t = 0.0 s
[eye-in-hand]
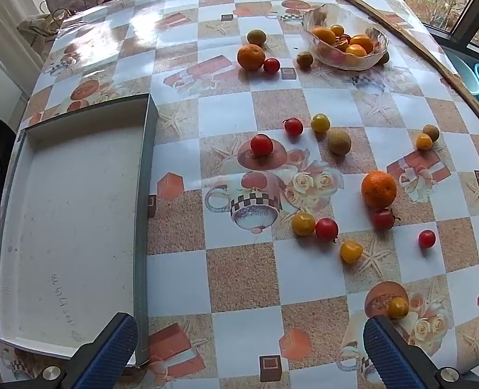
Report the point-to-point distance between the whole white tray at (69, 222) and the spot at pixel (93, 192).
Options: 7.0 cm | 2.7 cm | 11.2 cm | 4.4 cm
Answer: 4.4 cm
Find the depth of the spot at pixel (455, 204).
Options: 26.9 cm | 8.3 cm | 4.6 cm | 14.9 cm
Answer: 26.9 cm
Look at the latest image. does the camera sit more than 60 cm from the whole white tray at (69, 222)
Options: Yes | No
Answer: No
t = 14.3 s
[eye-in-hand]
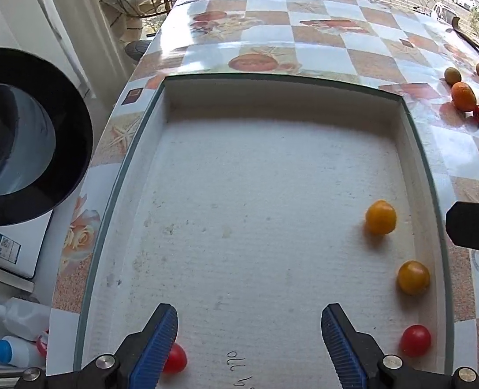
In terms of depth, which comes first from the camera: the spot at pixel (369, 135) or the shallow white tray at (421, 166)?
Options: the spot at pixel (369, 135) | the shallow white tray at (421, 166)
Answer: the shallow white tray at (421, 166)
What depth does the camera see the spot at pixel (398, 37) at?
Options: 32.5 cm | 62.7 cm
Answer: 32.5 cm
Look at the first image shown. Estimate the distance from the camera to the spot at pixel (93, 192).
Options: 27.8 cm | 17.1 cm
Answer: 27.8 cm
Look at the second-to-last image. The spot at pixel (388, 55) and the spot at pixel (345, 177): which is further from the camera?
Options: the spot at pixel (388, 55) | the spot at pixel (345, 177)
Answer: the spot at pixel (388, 55)
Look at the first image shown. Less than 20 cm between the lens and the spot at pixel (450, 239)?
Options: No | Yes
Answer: No
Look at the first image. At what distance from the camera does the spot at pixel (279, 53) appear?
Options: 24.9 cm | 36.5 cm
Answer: 36.5 cm
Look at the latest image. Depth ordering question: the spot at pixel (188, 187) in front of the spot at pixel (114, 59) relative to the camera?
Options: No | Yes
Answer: Yes
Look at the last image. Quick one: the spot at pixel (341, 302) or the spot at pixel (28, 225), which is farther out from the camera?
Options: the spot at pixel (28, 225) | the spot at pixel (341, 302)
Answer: the spot at pixel (28, 225)
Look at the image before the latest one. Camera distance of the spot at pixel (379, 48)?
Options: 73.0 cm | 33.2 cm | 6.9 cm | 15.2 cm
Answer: 33.2 cm
